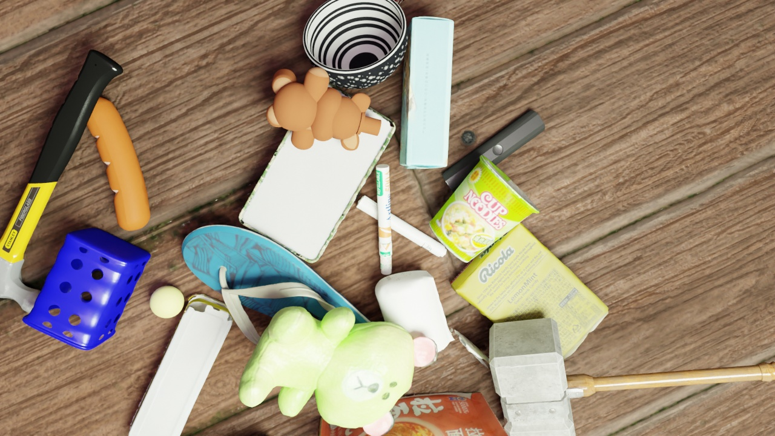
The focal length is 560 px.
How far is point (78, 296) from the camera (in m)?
0.620
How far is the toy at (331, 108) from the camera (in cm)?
63.3
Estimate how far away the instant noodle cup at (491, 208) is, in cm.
68.6
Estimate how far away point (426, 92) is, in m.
0.649
